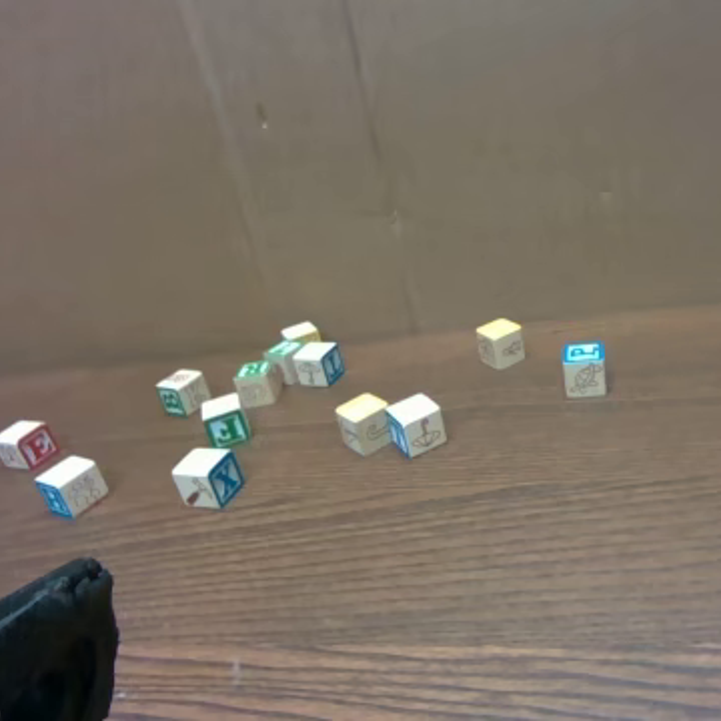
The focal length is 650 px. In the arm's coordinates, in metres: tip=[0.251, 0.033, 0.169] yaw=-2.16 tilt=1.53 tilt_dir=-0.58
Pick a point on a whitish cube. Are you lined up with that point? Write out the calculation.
Whitish cube: at (417, 433)
Where the gripper would land if it went straight down: below the picture
Error right in the picture: about -0.057 m
Error up in the picture: about 0.311 m
Picture right, in the arm's axes = (cos(yaw), sin(yaw)) = (cos(-2.16), sin(-2.16)) = (-0.556, -0.831)
Picture up, in the arm's axes = (-sin(yaw), cos(yaw)) = (0.831, -0.556)
Move = error right * picture right + error up * picture up = -0.057 * (-0.556, -0.831) + 0.311 * (0.831, -0.556) = (0.290, -0.126) m
Target = tip + move = (0.251, 0.033) + (0.290, -0.126) = (0.541, -0.093) m
Distance to move = sqrt(0.290^2 + (-0.126)^2) = 0.316 m
Lined up (within 0.02 m)? 0.316 >= 0.02, so no
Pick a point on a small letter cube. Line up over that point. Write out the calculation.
Small letter cube: at (583, 353)
Where the gripper would land if it went straight down: below the picture
Error right in the picture: about 0.068 m
Error up in the picture: about 0.363 m
Picture right, in the arm's axes = (cos(yaw), sin(yaw)) = (cos(-2.16), sin(-2.16)) = (-0.556, -0.831)
Picture up, in the arm's axes = (-sin(yaw), cos(yaw)) = (0.831, -0.556)
Move = error right * picture right + error up * picture up = 0.068 * (-0.556, -0.831) + 0.363 * (0.831, -0.556) = (0.264, -0.258) m
Target = tip + move = (0.251, 0.033) + (0.264, -0.258) = (0.515, -0.225) m
Distance to move = sqrt(0.264^2 + (-0.258)^2) = 0.369 m
Already lined up (within 0.02 m)? 0.369 >= 0.02, so no
